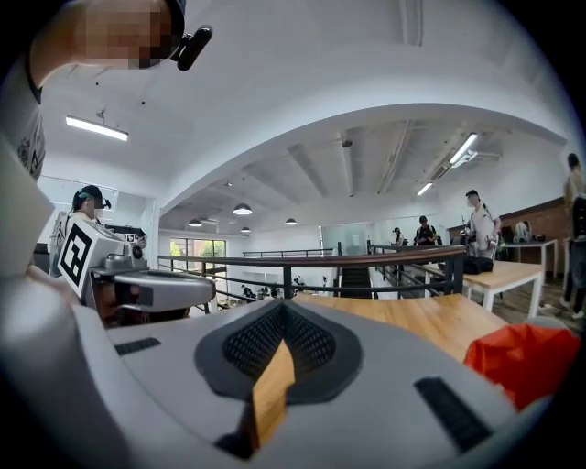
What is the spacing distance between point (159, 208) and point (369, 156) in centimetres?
567.6

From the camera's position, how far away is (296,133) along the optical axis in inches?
44.48

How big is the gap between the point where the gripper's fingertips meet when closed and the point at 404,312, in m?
0.688

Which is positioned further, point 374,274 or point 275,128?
point 374,274

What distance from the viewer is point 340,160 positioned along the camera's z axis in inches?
143.46

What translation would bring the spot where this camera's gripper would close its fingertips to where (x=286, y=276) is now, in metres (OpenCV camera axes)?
(0.009, 0.290, 0.997)

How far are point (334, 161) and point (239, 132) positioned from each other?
3143 millimetres

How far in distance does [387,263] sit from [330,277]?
138.58 inches

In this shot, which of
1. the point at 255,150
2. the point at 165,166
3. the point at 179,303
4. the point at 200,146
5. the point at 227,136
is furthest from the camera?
the point at 165,166

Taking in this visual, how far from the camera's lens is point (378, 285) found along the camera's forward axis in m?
3.138

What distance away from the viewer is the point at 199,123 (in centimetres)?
195.7

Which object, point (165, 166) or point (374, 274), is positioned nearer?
point (165, 166)

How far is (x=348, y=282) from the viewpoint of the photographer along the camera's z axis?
494.6cm

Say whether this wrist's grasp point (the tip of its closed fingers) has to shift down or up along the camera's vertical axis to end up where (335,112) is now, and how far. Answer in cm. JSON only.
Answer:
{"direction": "up", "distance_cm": 109.0}

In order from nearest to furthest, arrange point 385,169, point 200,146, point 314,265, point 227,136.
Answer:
point 314,265 < point 227,136 < point 200,146 < point 385,169

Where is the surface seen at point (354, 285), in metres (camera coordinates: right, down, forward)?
(2.603, 1.930, 4.731)

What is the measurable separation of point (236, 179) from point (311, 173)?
2461mm

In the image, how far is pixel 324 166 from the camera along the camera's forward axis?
3987 mm

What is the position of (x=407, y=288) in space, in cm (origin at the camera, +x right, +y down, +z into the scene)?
(77.4, 34.2, 67.6)

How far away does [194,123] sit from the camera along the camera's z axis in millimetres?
1899

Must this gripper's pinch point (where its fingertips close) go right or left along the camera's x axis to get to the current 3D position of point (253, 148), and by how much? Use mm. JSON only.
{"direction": "left", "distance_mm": 341}

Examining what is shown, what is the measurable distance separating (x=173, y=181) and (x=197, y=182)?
1.331 meters

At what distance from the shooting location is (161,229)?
4279 millimetres

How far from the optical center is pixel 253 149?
1331mm

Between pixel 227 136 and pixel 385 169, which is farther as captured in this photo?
pixel 385 169

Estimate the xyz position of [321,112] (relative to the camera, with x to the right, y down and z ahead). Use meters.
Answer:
(0.319, -1.084, 0.970)

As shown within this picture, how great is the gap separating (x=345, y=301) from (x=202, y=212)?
6.667 m
